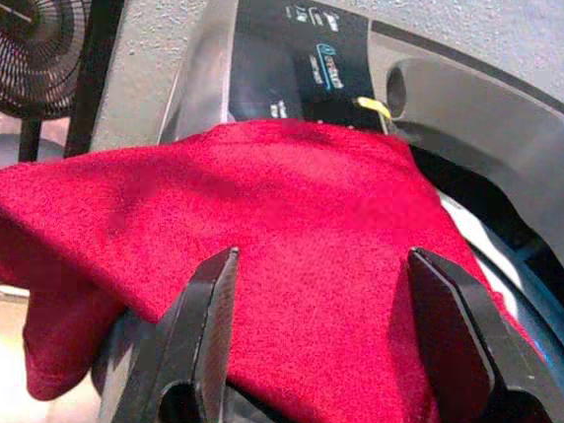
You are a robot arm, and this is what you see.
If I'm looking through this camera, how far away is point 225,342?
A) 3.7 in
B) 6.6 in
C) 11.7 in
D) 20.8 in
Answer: A
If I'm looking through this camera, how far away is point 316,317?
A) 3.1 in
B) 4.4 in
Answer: B
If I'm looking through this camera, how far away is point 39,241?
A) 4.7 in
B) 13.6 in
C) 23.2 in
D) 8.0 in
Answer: A
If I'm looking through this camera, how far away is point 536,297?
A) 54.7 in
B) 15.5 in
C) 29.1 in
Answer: B
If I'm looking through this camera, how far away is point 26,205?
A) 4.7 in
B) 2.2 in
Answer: A
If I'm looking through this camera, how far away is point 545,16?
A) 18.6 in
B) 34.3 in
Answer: A
